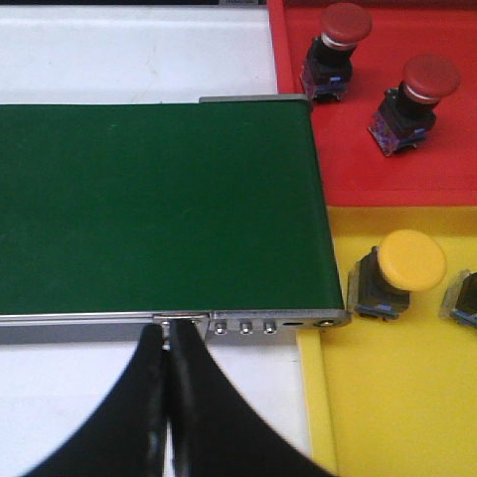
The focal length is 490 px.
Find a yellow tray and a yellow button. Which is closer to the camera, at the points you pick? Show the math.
Yellow tray: pixel (396, 390), depth ≈ 32.1 cm
Yellow button: pixel (411, 258), depth ≈ 28.1 cm
Comparison: 28.1 < 32.1
Closer to the camera: yellow button
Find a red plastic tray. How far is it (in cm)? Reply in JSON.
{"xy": [444, 173], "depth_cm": 38.9}
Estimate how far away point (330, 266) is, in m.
0.290
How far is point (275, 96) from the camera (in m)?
0.339
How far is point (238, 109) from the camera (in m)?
0.336
